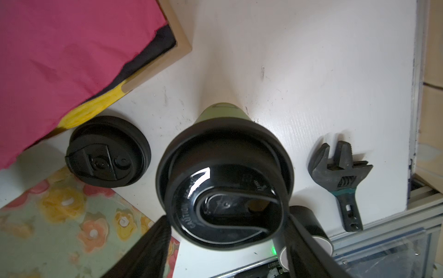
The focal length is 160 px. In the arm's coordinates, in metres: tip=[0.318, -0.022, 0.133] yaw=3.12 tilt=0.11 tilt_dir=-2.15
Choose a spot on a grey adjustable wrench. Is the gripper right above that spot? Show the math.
Grey adjustable wrench: pixel (341, 173)
Spot straight below the gripper: (225, 223)
Offset right in the image: about 0.168 m
Offset up in the image: about -0.045 m (measured parallel to the ground, though from here the point appears above the landing spot)
Image right, in the arm's axes = (cos(yaw), sin(yaw)) = (cos(3.12), sin(3.12)) = (-1.000, 0.022)
Image up, in the arm's axes = (-sin(yaw), cos(yaw)) = (-0.022, -1.000)
Move = offset right * image right + offset up * image up = 0.168 * (-1.000, 0.022) + (-0.045) * (-0.022, -1.000) = (-0.167, 0.049) m
Target = tip + move = (0.318, -0.022) + (-0.167, 0.049) = (0.151, 0.027) m
Distance to move = sqrt((-0.167)^2 + 0.049^2) = 0.174 m
Lined up (within 0.02 m)? 0.174 >= 0.02, so no
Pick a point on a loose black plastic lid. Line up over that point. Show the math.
Loose black plastic lid: pixel (107, 152)
Spot straight below the gripper: (225, 223)
Offset right in the image: about -0.128 m
Offset up in the image: about 0.000 m
Image right, in the arm's axes = (cos(yaw), sin(yaw)) = (cos(3.12), sin(3.12)) = (-1.000, 0.022)
Image up, in the arm's axes = (-sin(yaw), cos(yaw)) = (-0.022, -1.000)
Move = offset right * image right + offset up * image up = -0.128 * (-1.000, 0.022) + 0.000 * (-0.022, -1.000) = (0.128, -0.003) m
Target = tip + move = (0.318, -0.022) + (0.128, -0.003) = (0.446, -0.025) m
Distance to move = sqrt(0.128^2 + (-0.003)^2) = 0.128 m
Lined up before moving (within 0.02 m)? 0.128 >= 0.02, so no
